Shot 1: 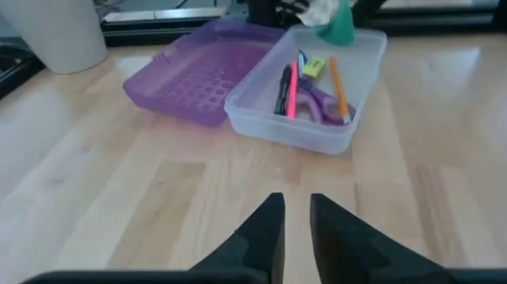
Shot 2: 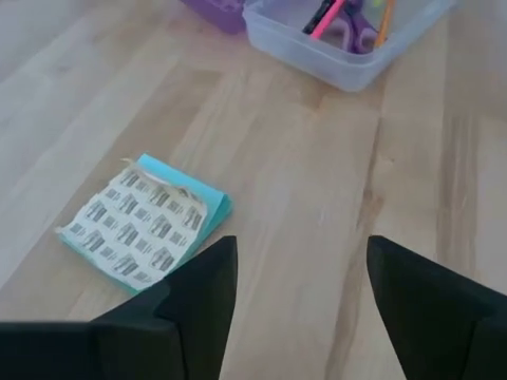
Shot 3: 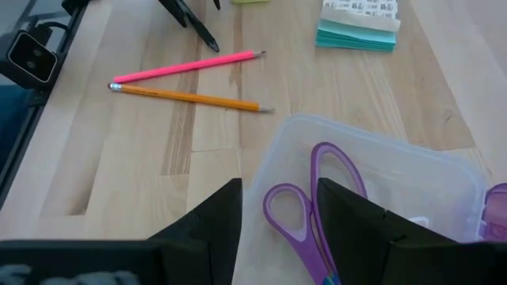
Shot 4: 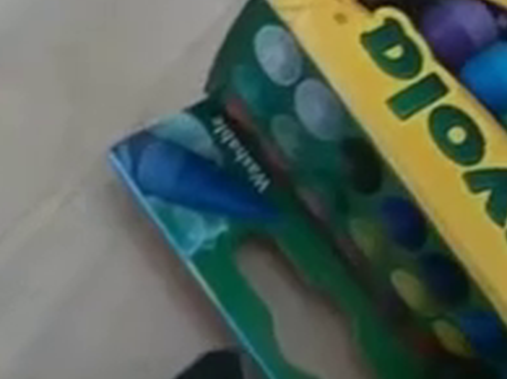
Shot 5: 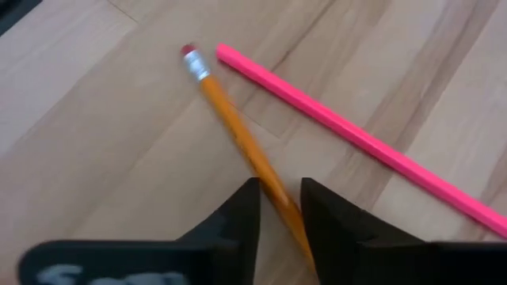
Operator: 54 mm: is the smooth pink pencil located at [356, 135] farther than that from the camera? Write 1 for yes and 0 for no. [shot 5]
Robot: 1
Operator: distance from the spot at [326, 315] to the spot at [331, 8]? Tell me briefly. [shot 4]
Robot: Somewhere around 41 mm.
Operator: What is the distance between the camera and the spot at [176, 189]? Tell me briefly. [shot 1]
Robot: Somewhere near 290 mm.
